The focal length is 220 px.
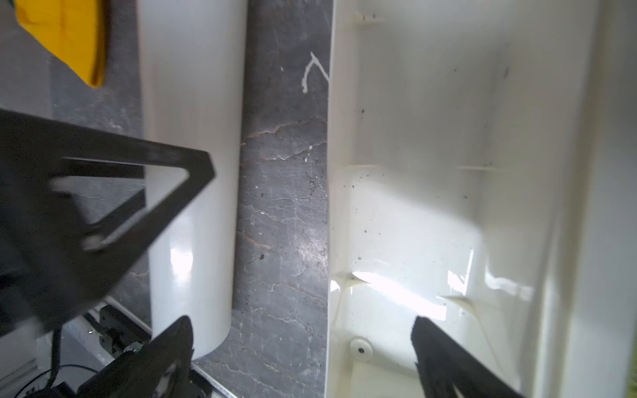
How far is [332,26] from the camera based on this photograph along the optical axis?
0.148m

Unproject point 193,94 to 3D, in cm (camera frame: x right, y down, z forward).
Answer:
(-7.3, -6.2, 14.0)

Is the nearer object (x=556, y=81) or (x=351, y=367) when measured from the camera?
(x=556, y=81)

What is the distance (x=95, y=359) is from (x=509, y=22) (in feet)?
1.815

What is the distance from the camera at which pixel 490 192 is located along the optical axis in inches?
5.33

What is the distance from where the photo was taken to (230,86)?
0.154 metres

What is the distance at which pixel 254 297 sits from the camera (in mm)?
217

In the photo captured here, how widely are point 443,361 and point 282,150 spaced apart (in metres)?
0.152

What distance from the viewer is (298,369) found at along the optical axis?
21.3 centimetres

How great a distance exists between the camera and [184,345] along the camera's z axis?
0.088m

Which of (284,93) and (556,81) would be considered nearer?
(556,81)

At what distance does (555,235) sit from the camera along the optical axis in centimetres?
12.8

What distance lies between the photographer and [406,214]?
0.153m

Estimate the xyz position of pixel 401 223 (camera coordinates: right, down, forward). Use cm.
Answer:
(6.4, 1.6, 15.5)

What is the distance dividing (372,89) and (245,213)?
5.48 inches

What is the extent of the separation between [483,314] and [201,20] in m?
0.249

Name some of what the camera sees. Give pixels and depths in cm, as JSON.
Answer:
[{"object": "dispenser", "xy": [430, 207], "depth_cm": 14.7}]

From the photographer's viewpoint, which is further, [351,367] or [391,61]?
[351,367]
